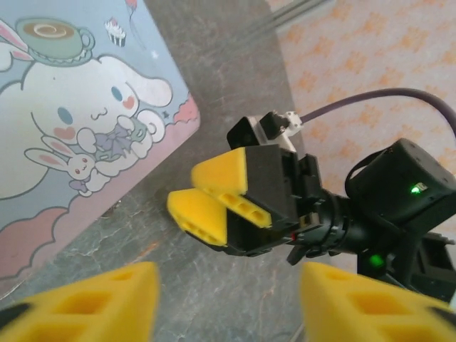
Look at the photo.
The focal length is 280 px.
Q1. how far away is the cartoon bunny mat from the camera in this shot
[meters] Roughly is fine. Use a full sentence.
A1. The depth of the cartoon bunny mat is 0.14 meters.

